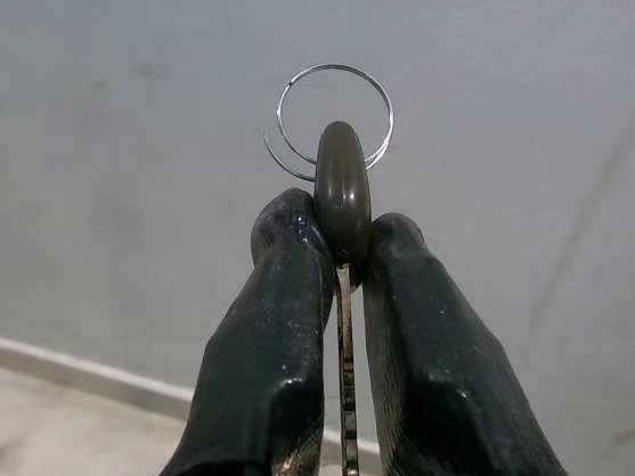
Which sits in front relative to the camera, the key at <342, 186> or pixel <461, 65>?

key at <342, 186>

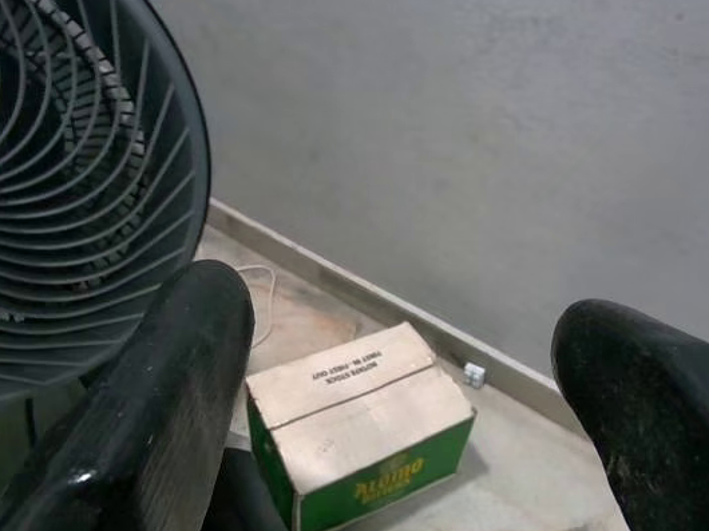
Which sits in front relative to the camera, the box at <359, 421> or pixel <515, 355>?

box at <359, 421>

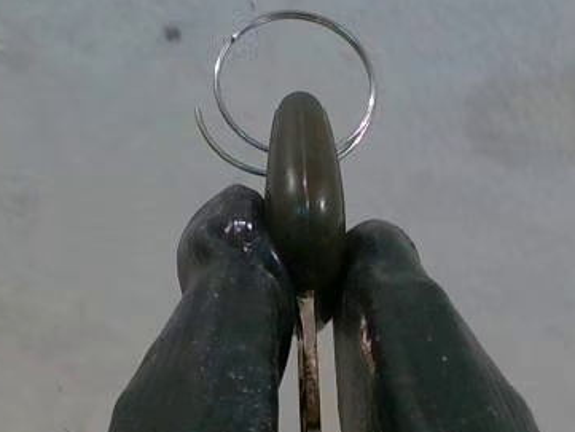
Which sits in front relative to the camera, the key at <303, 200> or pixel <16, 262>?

key at <303, 200>

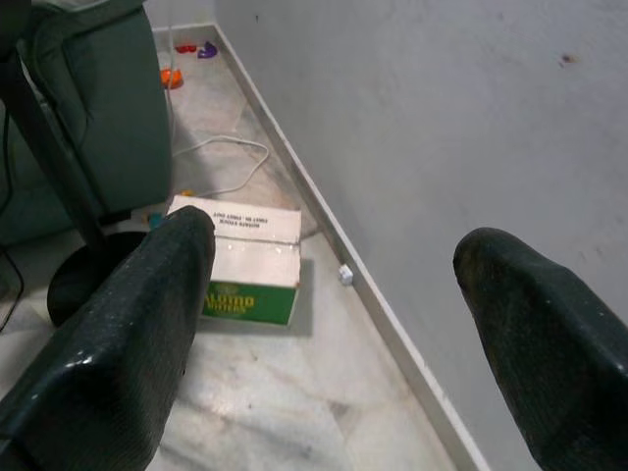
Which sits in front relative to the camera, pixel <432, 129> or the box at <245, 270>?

pixel <432, 129>

